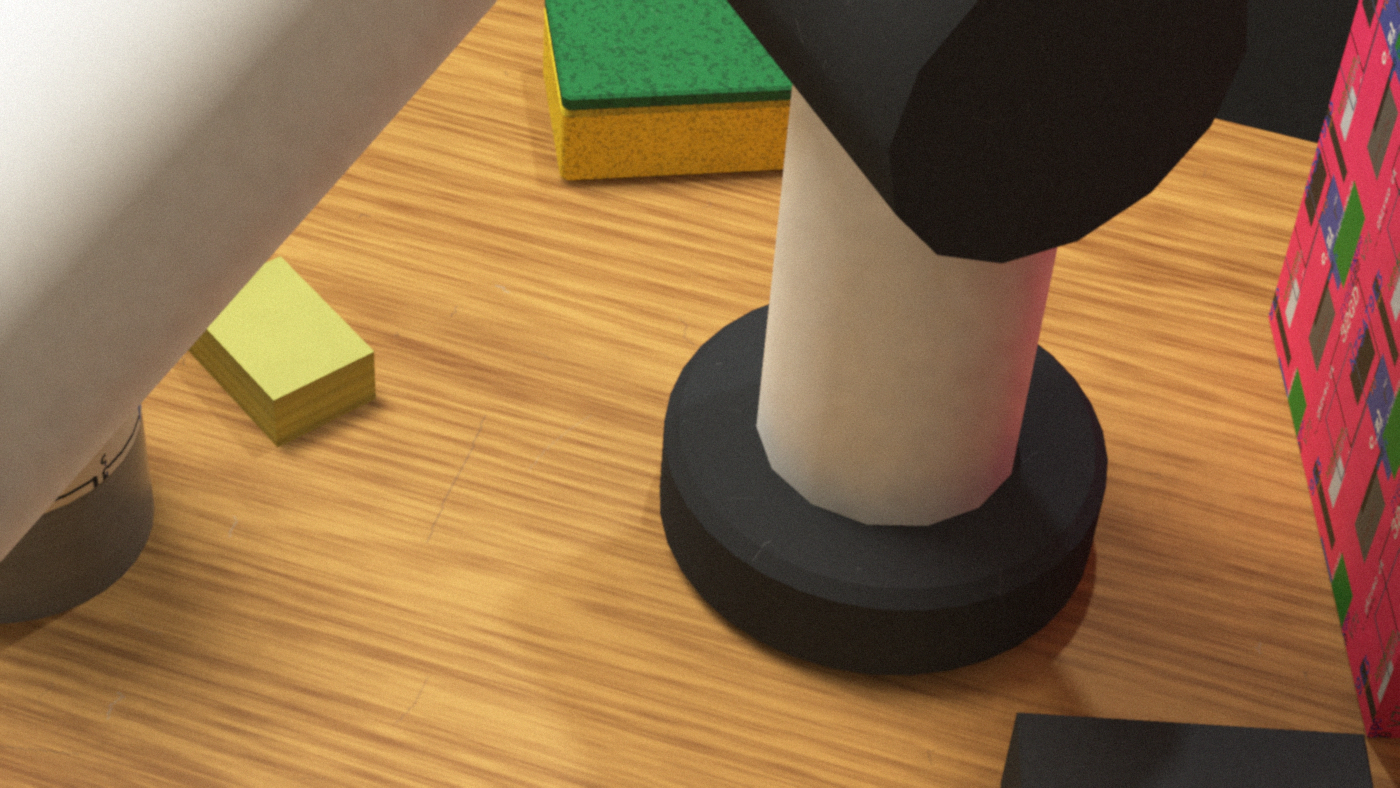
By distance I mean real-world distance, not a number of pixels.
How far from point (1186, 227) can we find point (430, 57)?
1.588 ft

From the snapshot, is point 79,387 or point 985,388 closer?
point 79,387

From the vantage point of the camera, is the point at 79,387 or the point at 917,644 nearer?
the point at 79,387

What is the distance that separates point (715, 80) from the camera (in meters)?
0.841

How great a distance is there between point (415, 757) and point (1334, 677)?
0.820ft

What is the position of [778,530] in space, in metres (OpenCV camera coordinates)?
(0.021, 0.036, 0.710)

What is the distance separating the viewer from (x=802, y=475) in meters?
0.715

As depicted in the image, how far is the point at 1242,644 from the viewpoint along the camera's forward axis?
73.7 cm

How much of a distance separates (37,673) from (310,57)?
35.6cm

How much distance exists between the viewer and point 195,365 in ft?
2.590

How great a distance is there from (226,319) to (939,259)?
0.770 feet

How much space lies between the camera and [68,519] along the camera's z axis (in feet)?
2.295

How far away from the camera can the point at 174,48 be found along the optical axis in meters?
0.382

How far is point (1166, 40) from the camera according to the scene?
59.9cm

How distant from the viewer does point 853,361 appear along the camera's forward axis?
676mm

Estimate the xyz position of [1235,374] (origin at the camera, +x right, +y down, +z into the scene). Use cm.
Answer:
(16.2, -0.6, 81.2)

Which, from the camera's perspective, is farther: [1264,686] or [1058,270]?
[1058,270]
